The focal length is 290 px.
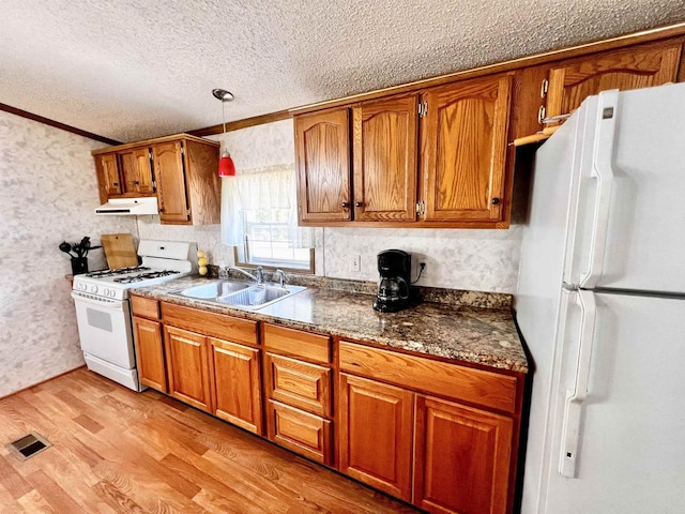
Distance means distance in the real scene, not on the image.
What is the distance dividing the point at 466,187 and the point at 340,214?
2.25 feet

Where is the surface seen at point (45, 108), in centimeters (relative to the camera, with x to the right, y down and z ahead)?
(-244, -122, 241)

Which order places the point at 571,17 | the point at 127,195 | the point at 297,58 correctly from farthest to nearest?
1. the point at 127,195
2. the point at 297,58
3. the point at 571,17

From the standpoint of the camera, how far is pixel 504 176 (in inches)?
52.3

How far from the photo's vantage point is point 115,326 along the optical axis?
8.06ft

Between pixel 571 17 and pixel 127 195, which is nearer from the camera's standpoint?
pixel 571 17

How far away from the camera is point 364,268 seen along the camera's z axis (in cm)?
209

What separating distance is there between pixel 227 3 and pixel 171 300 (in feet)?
5.82

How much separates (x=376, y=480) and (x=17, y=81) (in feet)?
11.3

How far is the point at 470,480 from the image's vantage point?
1.29m

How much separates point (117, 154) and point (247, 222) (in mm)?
1458

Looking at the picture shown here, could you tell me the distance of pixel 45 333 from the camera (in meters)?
2.74

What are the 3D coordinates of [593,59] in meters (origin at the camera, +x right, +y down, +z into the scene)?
(0.98, -0.77, 1.14)

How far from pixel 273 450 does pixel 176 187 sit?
6.99ft

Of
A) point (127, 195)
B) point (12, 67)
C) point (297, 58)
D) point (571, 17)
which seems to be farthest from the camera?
point (127, 195)

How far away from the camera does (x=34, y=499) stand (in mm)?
1607

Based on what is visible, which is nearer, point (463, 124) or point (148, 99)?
point (463, 124)

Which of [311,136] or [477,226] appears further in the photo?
[311,136]

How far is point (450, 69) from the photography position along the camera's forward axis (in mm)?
1495

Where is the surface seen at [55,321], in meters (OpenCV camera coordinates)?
(-2.74, 0.62, 2.80)

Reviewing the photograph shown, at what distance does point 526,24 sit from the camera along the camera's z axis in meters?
1.17

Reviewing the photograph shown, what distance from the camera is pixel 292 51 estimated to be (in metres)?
1.48

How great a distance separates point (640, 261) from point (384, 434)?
124 cm
